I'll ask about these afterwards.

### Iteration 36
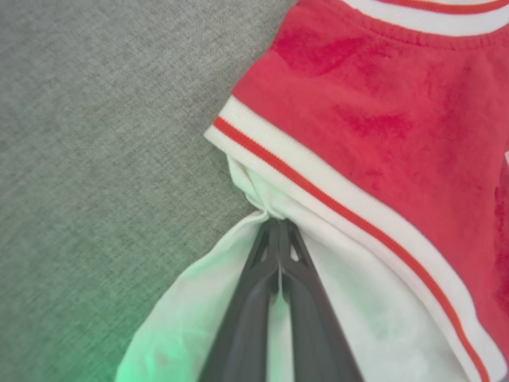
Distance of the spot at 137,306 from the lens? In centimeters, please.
~10.0 centimetres

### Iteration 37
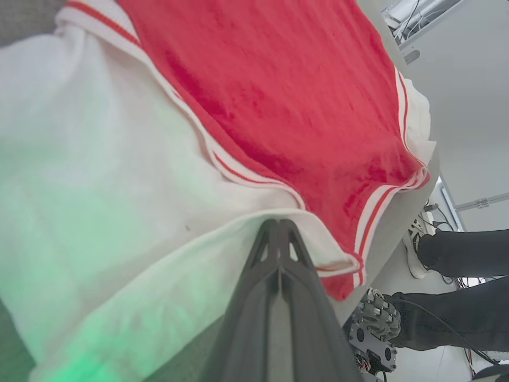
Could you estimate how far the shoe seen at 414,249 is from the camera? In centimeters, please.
~90.5 centimetres
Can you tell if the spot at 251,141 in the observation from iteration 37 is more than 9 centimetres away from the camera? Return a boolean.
true
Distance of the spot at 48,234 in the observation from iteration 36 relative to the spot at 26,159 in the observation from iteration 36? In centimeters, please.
~2.7 centimetres
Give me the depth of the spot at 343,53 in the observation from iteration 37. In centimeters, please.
~24.3 centimetres
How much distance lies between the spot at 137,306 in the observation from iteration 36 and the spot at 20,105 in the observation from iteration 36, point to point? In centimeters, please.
~8.2 centimetres
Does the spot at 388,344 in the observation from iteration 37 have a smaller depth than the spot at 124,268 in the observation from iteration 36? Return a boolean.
false
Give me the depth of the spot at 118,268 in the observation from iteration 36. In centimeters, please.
~9.9 centimetres
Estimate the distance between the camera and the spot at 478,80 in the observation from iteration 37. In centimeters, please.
~93.7 centimetres
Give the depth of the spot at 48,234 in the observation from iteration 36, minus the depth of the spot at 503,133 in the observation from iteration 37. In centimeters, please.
-84.0 centimetres
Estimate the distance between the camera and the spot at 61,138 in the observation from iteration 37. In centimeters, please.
~9.3 centimetres
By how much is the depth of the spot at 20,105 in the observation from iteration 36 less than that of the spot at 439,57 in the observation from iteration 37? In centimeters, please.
91.0 centimetres
